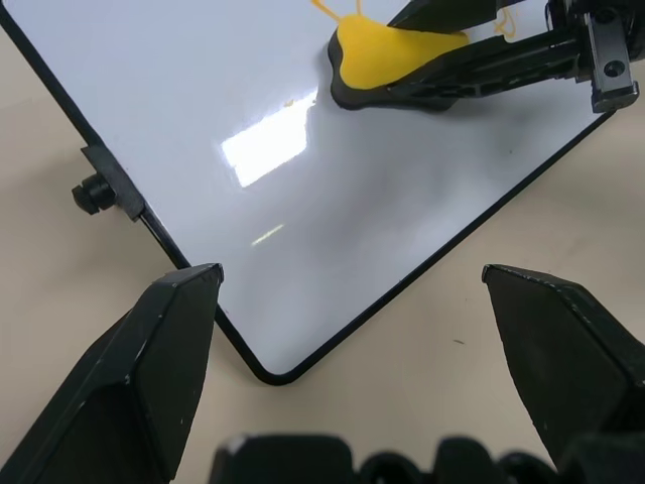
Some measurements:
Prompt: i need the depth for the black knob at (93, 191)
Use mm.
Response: 136mm

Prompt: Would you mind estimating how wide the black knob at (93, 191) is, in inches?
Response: 0.5in

